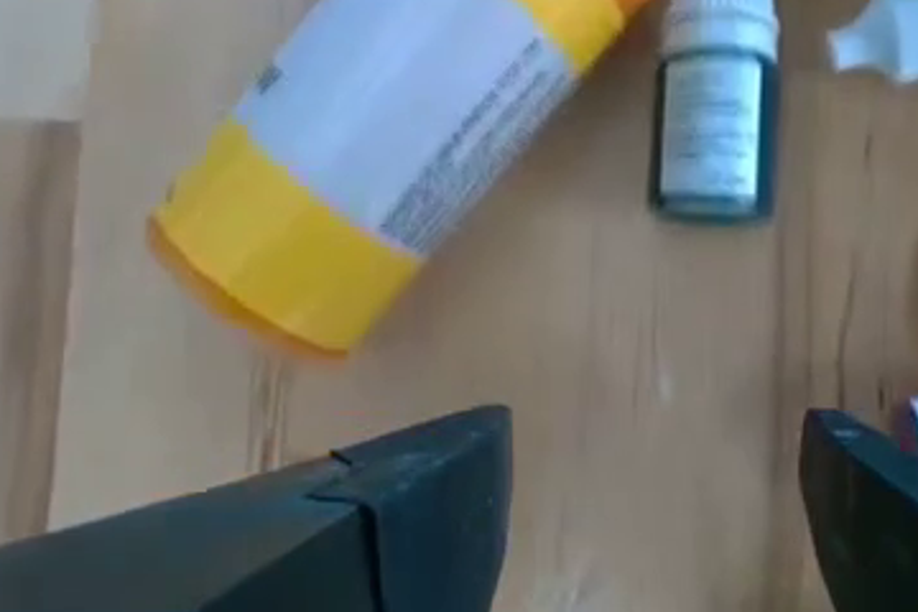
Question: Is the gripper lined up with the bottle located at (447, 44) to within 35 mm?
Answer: no

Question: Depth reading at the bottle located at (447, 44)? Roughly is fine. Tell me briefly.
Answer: I'd say 108 mm.

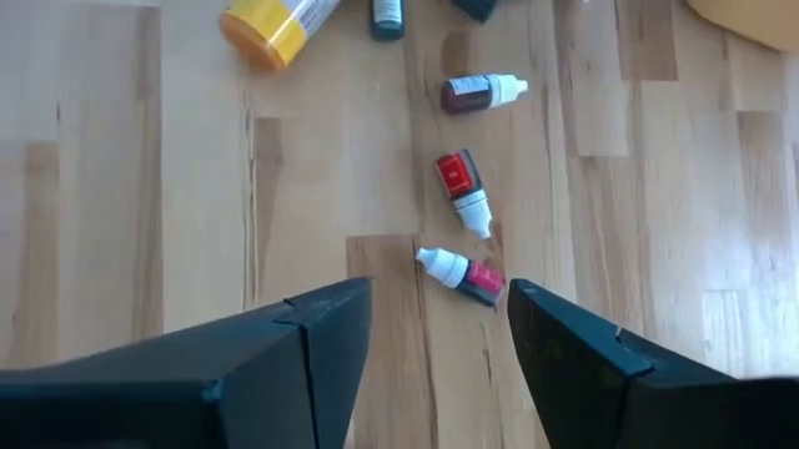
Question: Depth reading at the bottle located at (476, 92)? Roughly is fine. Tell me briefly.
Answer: I'd say 216 mm.

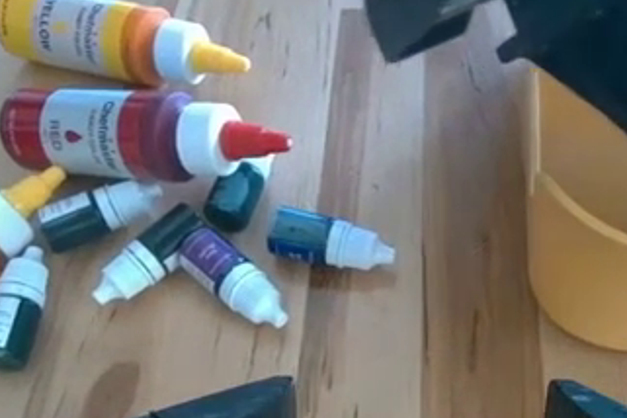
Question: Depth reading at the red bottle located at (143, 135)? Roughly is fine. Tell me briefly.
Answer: I'd say 235 mm.

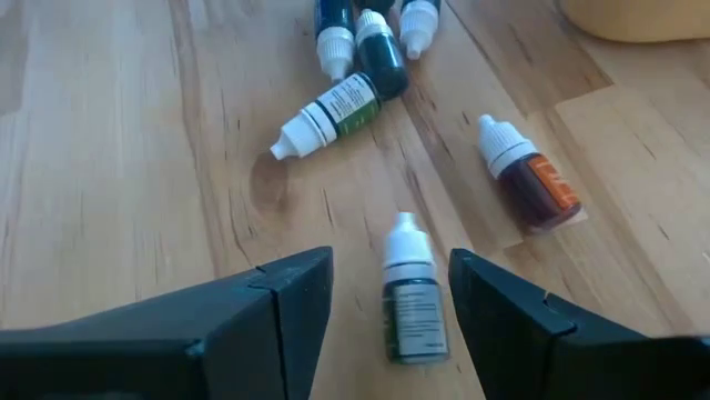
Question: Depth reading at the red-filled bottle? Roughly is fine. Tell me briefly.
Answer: I'd say 118 mm.

